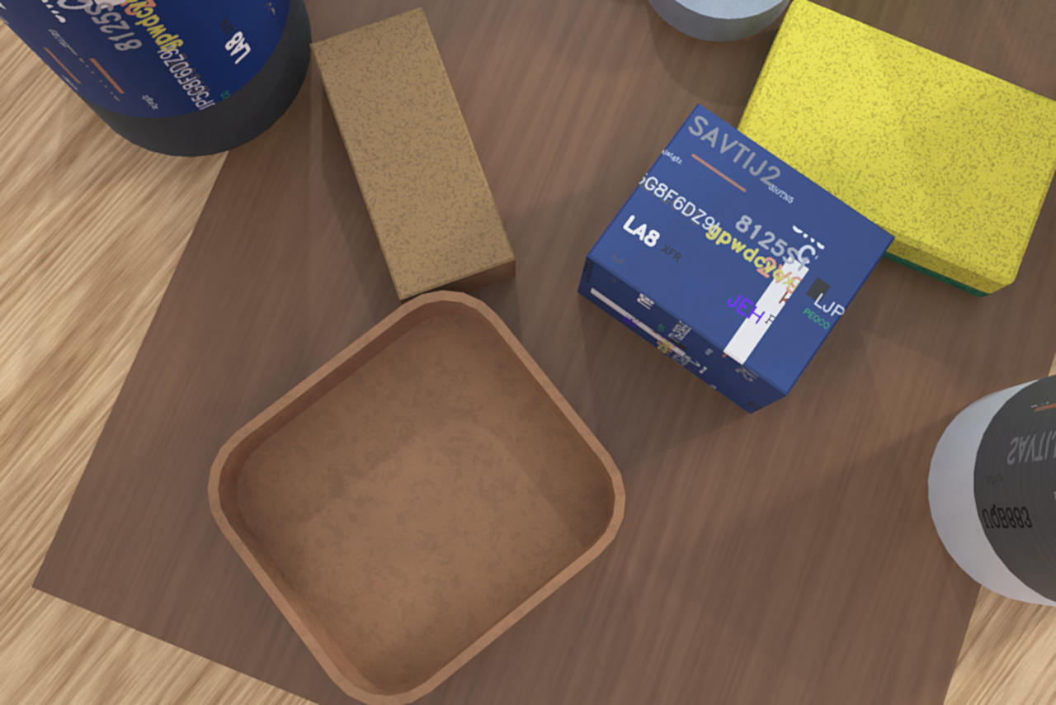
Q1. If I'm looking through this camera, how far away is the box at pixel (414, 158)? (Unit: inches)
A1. 15.2 inches or so.

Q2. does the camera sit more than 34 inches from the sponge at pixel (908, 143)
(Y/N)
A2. N.

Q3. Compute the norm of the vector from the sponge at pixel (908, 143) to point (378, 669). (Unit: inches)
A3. It's about 10.1 inches.

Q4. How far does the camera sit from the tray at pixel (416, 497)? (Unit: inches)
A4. Somewhere near 15.4 inches.

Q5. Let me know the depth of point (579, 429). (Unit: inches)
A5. 14.6 inches or so.

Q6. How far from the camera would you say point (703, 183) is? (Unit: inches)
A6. Looks like 14.0 inches.

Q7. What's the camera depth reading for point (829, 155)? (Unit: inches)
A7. About 15.4 inches.

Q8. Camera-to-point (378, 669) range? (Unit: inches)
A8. 15.1 inches from the camera.

